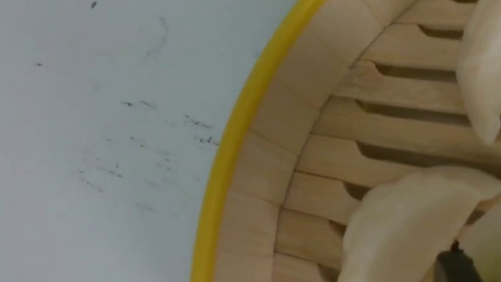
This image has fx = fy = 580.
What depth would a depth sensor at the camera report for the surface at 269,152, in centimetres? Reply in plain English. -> Maybe 18.2cm.
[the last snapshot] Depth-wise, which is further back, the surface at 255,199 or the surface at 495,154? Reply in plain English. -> The surface at 255,199, it's more distant.
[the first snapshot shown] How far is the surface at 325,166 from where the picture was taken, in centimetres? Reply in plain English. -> 18.8cm from the camera.
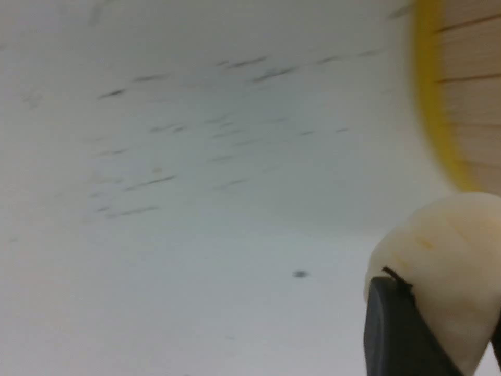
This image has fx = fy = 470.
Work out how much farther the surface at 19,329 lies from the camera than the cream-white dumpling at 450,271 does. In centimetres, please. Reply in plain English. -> By about 6.4cm.
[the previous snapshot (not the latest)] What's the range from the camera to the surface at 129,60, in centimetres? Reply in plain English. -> Its depth is about 31.3cm.
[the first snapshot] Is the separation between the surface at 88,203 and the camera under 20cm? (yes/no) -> No.
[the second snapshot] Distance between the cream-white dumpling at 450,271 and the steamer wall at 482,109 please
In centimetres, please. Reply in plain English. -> Straight line: 8.8cm.
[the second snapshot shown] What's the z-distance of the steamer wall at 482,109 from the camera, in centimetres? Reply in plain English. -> Roughly 17.4cm.
